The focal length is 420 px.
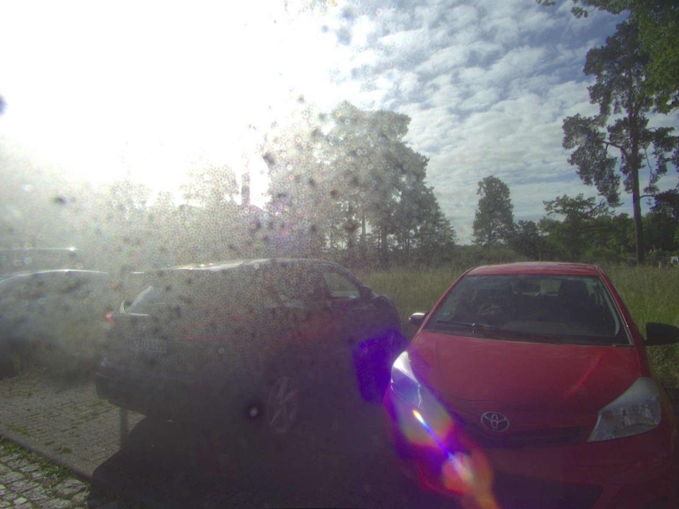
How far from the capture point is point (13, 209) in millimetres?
38768

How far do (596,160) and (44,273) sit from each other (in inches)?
1815

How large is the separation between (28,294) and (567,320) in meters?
10.0

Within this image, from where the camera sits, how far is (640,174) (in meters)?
36.9

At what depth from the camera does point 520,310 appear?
4403 mm

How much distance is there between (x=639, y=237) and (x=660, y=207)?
2682 mm

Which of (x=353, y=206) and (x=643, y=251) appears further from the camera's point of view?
(x=353, y=206)

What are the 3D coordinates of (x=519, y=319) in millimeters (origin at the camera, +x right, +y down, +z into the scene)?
(1825, 635, 4356)

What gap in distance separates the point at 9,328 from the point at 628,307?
891 cm

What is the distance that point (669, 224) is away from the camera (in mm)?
34461

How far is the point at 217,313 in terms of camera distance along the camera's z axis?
3208 millimetres

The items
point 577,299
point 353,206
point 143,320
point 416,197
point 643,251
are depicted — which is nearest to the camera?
point 143,320

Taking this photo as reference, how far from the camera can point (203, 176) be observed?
68.0 m

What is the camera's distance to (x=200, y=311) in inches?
129

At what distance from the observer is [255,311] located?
3381mm

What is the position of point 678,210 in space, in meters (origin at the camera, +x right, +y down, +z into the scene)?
(26.75, -3.36, 34.68)

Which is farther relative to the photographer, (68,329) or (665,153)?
(665,153)

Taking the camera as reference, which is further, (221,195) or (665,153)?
(221,195)

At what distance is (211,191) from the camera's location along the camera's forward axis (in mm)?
67839

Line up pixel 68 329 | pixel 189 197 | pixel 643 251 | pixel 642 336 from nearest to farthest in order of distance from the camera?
pixel 642 336 → pixel 68 329 → pixel 643 251 → pixel 189 197

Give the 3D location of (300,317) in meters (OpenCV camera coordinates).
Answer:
(-0.36, 0.56, 3.83)

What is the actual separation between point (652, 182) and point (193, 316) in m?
44.6

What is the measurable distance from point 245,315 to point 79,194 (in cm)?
7442
